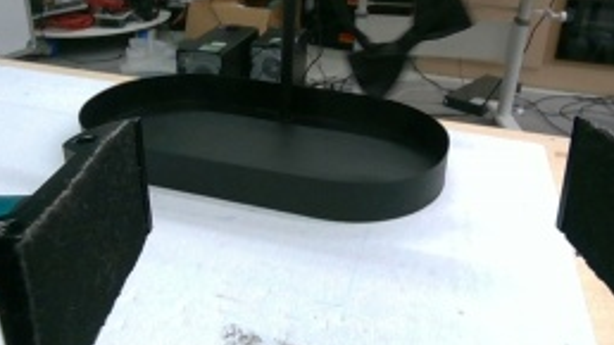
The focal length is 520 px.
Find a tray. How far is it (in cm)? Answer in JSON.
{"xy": [272, 148], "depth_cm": 43.1}
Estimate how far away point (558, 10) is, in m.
2.307
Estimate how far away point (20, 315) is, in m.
0.063
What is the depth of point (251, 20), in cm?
264.3
